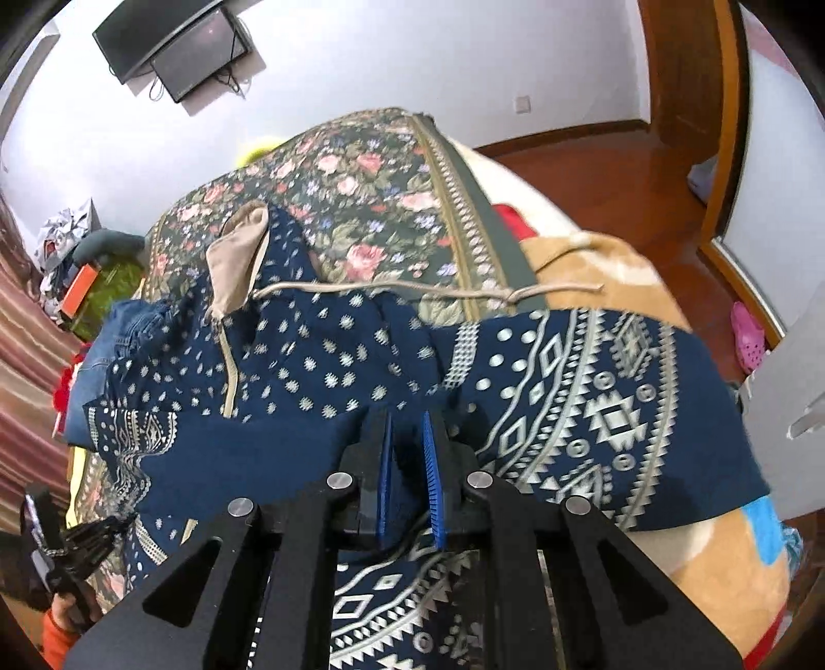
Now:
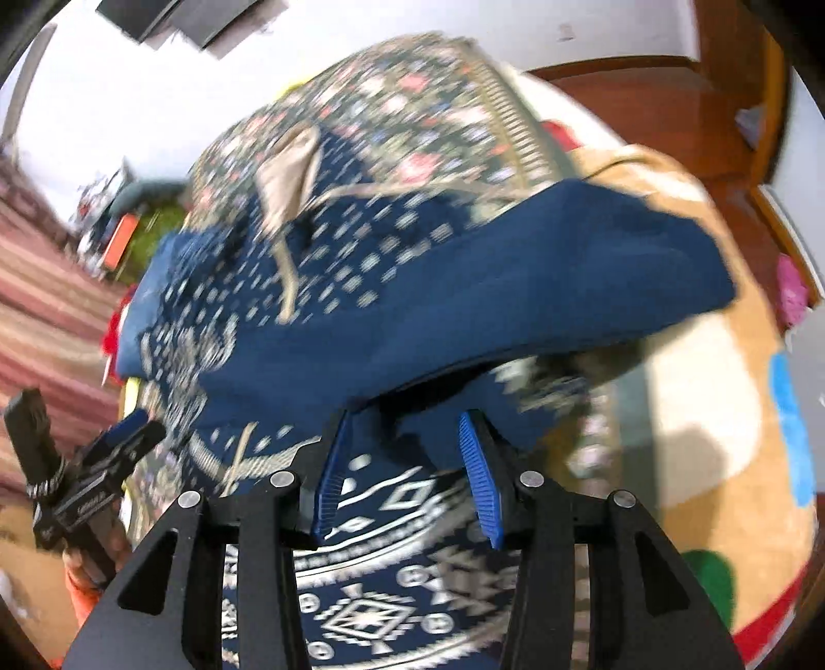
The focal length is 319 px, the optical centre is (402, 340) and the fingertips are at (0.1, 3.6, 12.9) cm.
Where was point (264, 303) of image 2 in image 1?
[207, 392]
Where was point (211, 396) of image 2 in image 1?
[154, 482]
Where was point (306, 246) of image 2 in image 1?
[249, 339]
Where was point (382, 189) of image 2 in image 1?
[323, 288]
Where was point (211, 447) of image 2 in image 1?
[154, 535]
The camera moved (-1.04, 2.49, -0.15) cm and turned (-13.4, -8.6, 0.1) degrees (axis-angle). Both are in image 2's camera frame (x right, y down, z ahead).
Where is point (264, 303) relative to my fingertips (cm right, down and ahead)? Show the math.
Same point in image 1: (207, 392)
Lens distortion: too large to triangulate
Estimated depth ≈ 32.4 cm
Right of the camera ≈ -15.1 cm
Down from the camera ≈ -4.1 cm
From the fingertips = (right, down, depth) − fingertips = (-15.1, -4.1, 32.4) − (0.1, 3.6, 12.9) = (-15.2, -7.7, 19.5) cm
Would closing now pinch that exact spot? no
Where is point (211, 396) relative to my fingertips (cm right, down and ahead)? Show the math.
Same point in image 1: (154, 482)
Lens distortion: too large to triangulate
Estimated depth ≈ 27.5 cm
Right of the camera ≈ -19.2 cm
Down from the camera ≈ 5.6 cm
From the fingertips = (right, down, depth) − fingertips = (-19.2, 5.6, 27.5) − (0.1, 3.6, 12.9) = (-19.3, 2.0, 14.6) cm
Would closing now pinch that exact spot? no
